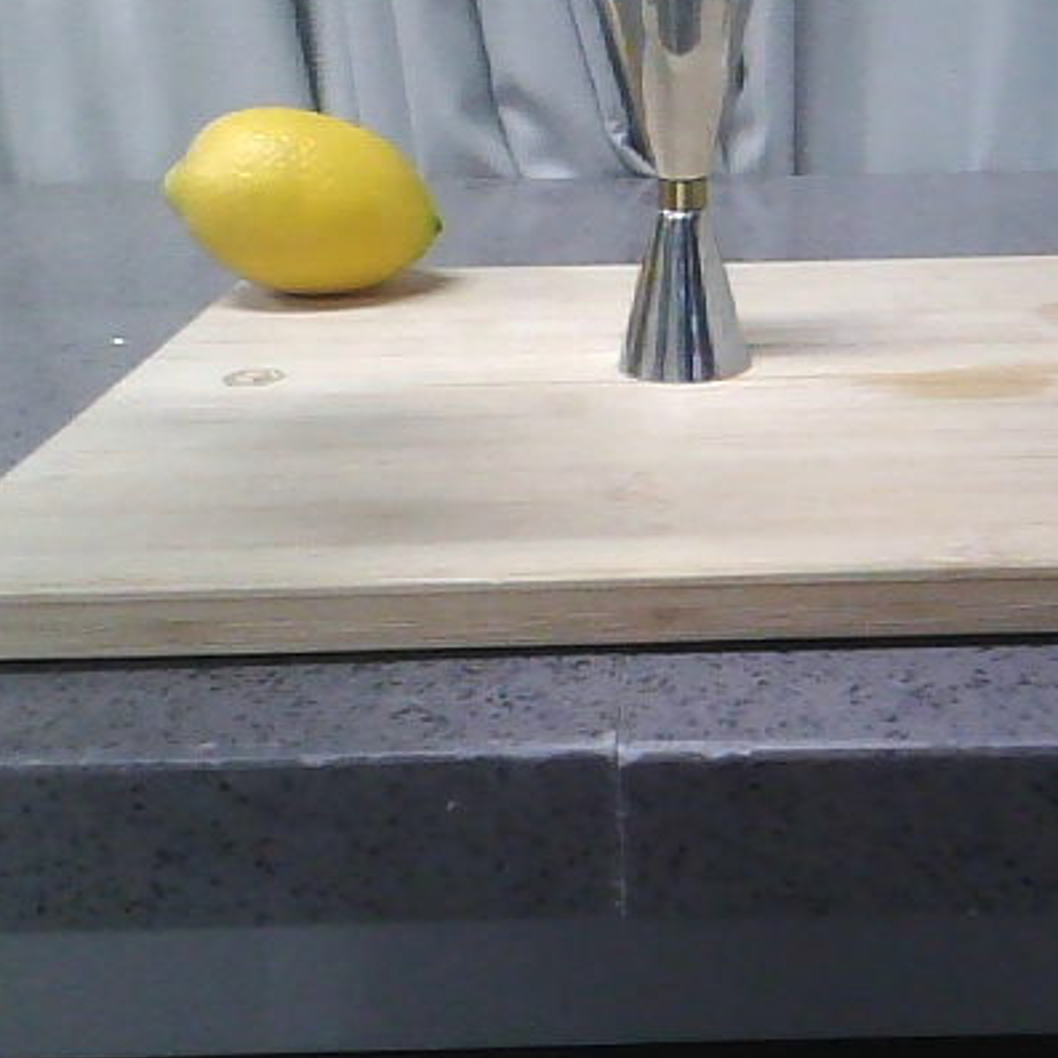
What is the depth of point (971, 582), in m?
0.268
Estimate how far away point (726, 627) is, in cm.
27.1
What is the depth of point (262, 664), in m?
0.270
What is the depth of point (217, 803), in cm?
24.5
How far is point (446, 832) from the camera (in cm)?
24.9
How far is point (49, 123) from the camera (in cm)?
81.9
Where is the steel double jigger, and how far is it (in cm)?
(683, 14), 34.8 cm
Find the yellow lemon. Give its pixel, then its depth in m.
(297, 201), 0.437 m
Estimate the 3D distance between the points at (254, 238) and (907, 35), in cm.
53.0
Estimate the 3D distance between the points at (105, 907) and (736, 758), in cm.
12.6
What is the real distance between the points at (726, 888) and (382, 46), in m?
0.674
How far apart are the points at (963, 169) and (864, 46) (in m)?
0.100
